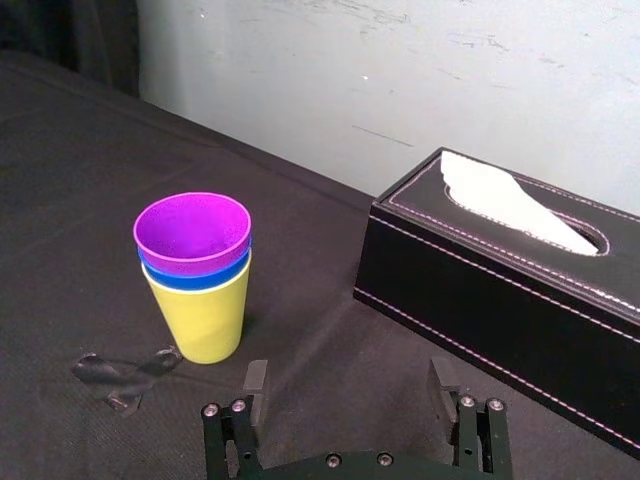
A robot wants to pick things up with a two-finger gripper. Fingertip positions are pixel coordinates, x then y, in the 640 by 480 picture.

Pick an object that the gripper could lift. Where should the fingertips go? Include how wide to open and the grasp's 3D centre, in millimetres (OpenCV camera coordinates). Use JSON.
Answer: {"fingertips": [[123, 274], [268, 251]], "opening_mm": 84, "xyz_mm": [-74, 10, 236]}

